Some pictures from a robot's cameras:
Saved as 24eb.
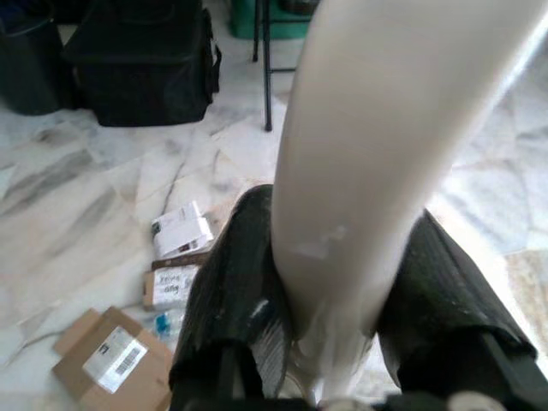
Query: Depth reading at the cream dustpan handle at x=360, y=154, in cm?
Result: About 7.4 cm.
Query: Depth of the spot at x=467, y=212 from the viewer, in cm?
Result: About 99.1 cm.
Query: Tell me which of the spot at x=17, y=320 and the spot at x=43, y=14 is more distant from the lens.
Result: The spot at x=43, y=14.
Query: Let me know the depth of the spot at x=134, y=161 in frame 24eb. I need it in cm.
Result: About 99.5 cm.
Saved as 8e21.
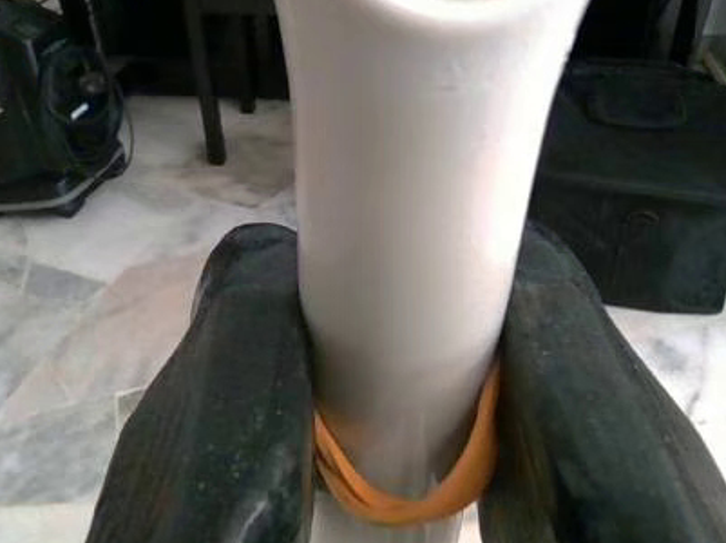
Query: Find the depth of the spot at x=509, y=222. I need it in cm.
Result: About 6.4 cm.
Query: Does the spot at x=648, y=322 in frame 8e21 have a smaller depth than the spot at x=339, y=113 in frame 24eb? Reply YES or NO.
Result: NO.
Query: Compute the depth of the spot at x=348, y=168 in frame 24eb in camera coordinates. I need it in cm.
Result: About 7.7 cm.
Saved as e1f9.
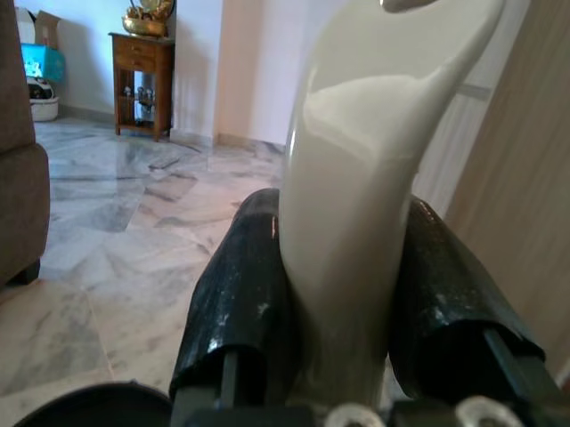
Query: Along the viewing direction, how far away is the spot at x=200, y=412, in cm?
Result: About 9.3 cm.
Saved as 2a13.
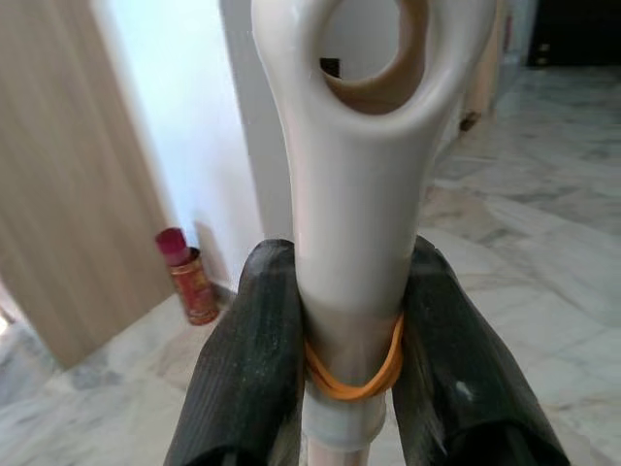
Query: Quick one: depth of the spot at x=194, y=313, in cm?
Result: About 122.4 cm.
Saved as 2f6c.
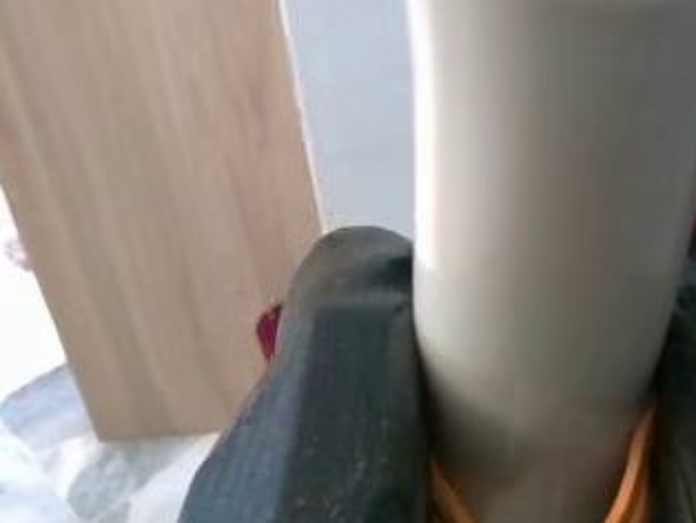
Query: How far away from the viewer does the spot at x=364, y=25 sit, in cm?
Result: About 46.3 cm.
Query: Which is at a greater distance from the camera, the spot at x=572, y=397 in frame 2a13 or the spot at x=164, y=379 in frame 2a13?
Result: The spot at x=164, y=379 in frame 2a13.
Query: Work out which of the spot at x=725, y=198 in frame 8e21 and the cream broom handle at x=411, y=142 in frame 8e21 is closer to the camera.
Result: The cream broom handle at x=411, y=142 in frame 8e21.
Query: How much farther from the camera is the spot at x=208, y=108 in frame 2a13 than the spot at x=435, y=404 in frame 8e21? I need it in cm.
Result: 85.9 cm.
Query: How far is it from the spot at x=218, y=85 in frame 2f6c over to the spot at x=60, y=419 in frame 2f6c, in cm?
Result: About 62.3 cm.
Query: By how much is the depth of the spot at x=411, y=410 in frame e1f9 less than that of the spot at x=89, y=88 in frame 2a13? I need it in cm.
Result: 92.8 cm.
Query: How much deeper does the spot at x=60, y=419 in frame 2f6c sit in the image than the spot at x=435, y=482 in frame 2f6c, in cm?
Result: About 129.5 cm.
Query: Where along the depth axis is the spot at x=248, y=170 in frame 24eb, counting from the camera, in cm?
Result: About 100.2 cm.
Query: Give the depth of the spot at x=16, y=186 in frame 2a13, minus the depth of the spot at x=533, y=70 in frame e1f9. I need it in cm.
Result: 19.4 cm.
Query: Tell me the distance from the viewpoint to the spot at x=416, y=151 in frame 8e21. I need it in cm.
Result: About 5.8 cm.
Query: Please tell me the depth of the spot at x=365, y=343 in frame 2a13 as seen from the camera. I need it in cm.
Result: About 7.2 cm.
